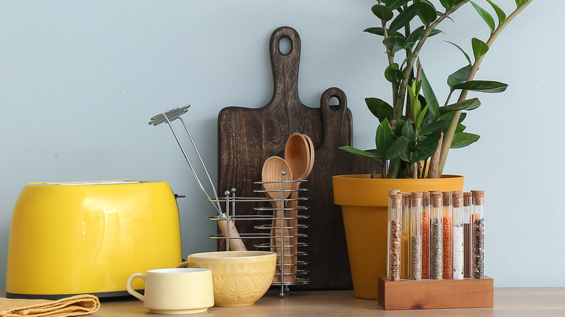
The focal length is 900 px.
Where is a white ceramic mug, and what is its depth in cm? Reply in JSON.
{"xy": [175, 290], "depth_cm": 131.3}
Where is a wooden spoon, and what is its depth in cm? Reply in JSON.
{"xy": [298, 173], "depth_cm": 153.7}
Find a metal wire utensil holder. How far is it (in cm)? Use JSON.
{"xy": [269, 227], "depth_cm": 148.8}
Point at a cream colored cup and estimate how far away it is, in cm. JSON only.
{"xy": [237, 274], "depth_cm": 135.8}
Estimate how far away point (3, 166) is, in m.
1.60
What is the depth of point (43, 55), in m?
1.61
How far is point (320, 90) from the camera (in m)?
1.62
